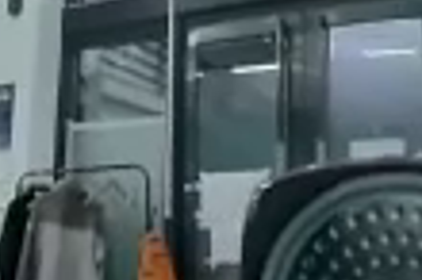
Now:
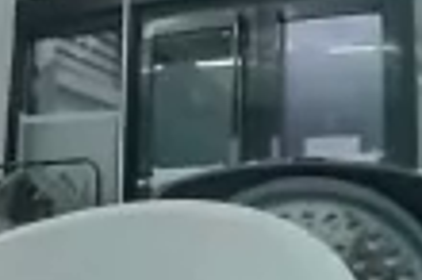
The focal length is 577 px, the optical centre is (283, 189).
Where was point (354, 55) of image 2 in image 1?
[397, 59]
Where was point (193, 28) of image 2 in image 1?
[236, 35]
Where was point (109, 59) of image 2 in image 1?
[152, 67]
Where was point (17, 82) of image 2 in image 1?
[64, 91]
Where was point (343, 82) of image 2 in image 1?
[386, 85]
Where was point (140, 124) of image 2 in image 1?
[186, 130]
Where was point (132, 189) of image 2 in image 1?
[180, 194]
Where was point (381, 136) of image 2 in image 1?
out of view
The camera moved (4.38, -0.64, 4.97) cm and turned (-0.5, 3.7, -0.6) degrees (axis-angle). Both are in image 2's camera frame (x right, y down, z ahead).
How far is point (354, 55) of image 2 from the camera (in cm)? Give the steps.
Match in image 1: (397, 59)
Lens distortion: small
Corrected for the turn = (397, 59) rotated by (0.5, -3.7, 0.6) degrees = (360, 56)
Shift in x = 360 - 354 = 6 px, too small to triangulate
Depth ≈ 303.9 cm
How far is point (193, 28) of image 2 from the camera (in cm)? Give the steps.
Match in image 1: (236, 35)
Lens distortion: small
Corrected for the turn = (236, 35) rotated by (0.5, -3.7, 0.6) degrees = (200, 28)
Shift in x = 200 - 193 = 7 px, too small to triangulate
Depth ≈ 331.7 cm
